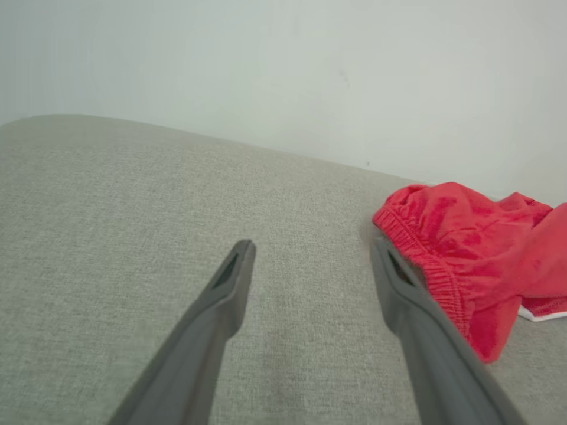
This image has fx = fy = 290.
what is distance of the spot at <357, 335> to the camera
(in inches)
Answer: 6.7 in
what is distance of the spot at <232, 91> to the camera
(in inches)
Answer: 22.7 in
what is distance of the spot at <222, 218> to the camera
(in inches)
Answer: 9.2 in
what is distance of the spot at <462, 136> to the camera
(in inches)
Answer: 25.2 in
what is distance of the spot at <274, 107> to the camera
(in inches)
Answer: 23.5 in
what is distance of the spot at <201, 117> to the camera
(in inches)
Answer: 23.9 in
